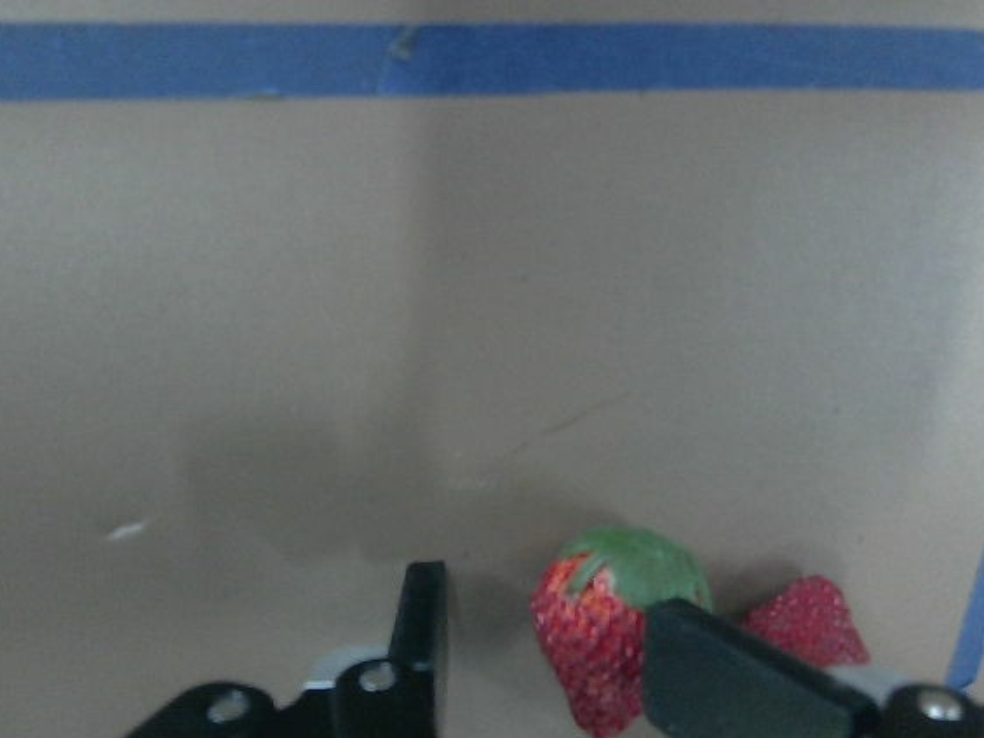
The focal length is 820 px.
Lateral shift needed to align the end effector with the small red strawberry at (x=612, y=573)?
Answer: 0.011 m right.
